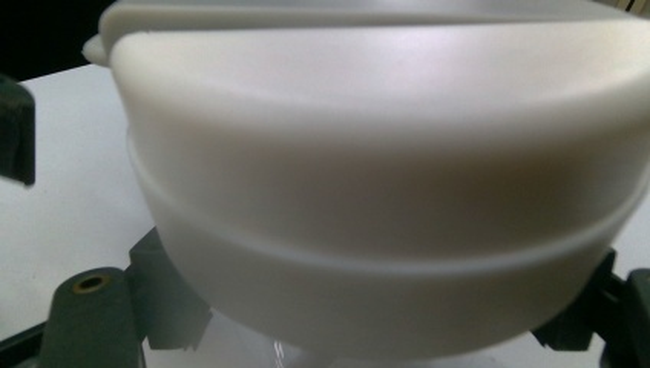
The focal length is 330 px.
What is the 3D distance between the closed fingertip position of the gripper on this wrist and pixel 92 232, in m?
0.14

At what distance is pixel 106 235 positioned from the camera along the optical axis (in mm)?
170

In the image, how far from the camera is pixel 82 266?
155 millimetres

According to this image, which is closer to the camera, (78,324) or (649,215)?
(78,324)

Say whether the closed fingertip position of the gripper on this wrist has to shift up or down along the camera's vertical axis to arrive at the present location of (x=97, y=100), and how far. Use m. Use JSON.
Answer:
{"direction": "up", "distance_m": 0.079}

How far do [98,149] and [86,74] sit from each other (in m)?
0.15

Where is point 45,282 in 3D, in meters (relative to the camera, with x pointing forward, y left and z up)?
(0.148, 0.125, -0.044)

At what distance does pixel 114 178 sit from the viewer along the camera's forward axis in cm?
20.6

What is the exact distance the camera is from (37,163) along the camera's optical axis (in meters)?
0.21

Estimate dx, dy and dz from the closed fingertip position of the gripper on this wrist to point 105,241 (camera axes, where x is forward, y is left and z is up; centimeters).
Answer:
(5.4, 11.9, -2.3)

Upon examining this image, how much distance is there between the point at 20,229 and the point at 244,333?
0.14 metres

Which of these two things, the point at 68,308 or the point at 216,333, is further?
the point at 216,333

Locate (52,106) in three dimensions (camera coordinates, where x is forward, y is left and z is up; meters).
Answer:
(0.276, 0.227, 0.064)

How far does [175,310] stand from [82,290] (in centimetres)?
1.9

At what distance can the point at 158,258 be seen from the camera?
0.07 metres

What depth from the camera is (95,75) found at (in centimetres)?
32.9

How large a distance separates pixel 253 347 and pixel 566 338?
0.10 metres

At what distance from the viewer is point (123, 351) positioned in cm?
4.8

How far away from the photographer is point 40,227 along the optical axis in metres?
0.17

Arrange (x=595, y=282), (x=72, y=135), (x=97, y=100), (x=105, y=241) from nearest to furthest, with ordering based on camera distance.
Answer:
(x=595, y=282), (x=105, y=241), (x=72, y=135), (x=97, y=100)

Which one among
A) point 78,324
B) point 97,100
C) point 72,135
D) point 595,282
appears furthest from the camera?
point 97,100

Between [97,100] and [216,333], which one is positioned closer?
[216,333]

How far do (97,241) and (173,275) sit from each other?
0.420ft

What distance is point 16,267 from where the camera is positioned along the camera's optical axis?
15.4 centimetres

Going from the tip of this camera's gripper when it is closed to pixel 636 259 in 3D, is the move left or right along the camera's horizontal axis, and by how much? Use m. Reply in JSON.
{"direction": "right", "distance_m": 0.149}

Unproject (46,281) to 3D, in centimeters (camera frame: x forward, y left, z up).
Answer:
(14.8, 12.4, -4.4)

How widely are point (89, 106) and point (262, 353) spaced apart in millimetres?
265
